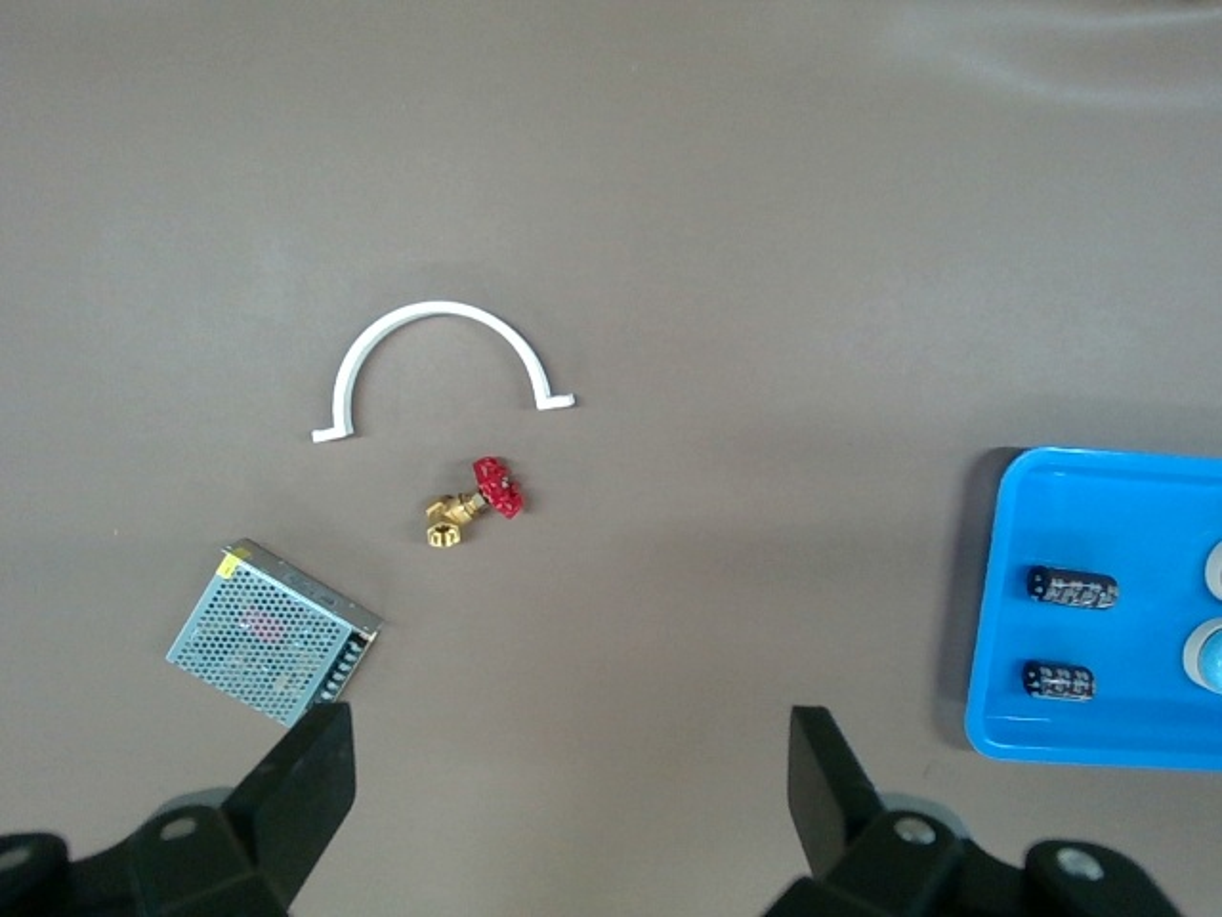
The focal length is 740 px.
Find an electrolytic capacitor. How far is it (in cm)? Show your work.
Pixel: (1062, 587)
Edge pixels: (1028, 582), (1117, 595)
Size in the image = √((1117 - 1028)² + (595 - 582)²) = 90 px
Real size ≈ 6.9 cm
Distance = focal length · real size / size in the image = 740 · 6.9 / 90 = 56.7 cm
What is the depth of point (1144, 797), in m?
0.657
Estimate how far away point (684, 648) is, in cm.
61.8
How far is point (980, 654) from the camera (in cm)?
59.7
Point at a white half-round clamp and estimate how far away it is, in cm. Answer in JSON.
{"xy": [346, 381], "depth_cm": 56.4}
